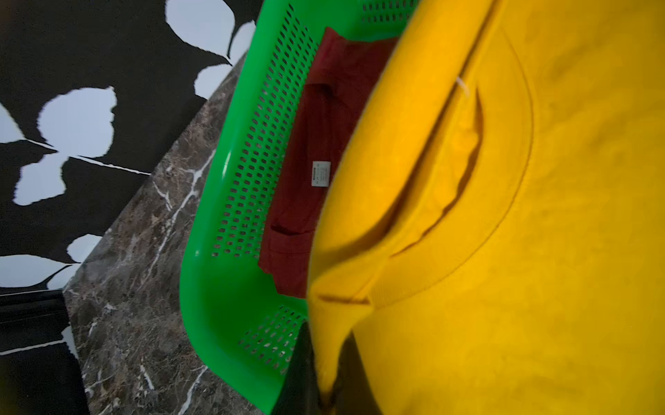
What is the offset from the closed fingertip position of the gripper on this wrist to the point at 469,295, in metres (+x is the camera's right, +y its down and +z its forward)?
(0.066, -0.010, 0.013)

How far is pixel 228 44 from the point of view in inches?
13.77

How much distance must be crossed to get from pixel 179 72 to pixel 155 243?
24.4cm

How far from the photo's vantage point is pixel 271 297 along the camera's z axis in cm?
23.8

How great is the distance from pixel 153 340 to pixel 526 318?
1.411 feet

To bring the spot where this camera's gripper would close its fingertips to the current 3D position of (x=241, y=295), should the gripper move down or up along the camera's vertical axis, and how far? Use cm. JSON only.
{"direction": "down", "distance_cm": 3.3}

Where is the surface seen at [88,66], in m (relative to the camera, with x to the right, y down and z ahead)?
(-0.278, -0.148, 0.270)

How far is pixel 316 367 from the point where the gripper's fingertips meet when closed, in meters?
0.027

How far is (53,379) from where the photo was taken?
1.233 ft

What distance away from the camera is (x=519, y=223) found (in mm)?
108

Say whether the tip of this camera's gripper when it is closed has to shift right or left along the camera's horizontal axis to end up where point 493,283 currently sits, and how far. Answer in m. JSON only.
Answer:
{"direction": "right", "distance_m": 0.078}

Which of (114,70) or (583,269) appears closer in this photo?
(583,269)

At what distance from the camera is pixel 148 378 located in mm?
324

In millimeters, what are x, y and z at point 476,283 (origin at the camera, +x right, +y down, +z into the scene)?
(70, 36, 109)

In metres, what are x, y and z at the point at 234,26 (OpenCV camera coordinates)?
(-0.136, -0.240, 0.340)

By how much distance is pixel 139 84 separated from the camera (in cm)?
31.3

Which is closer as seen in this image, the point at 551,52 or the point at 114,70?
the point at 551,52

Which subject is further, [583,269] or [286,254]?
[286,254]

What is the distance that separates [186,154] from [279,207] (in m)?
0.226

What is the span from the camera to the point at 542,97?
4.03 inches

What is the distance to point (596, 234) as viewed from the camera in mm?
101

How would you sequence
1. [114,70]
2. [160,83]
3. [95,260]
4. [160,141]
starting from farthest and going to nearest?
1. [95,260]
2. [160,141]
3. [160,83]
4. [114,70]

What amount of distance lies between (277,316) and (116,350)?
1.065 ft

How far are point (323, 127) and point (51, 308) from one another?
22.89 inches

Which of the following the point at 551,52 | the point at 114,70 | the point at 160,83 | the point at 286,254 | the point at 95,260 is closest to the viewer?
the point at 551,52

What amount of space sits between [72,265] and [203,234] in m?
0.423

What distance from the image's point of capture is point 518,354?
0.107 meters
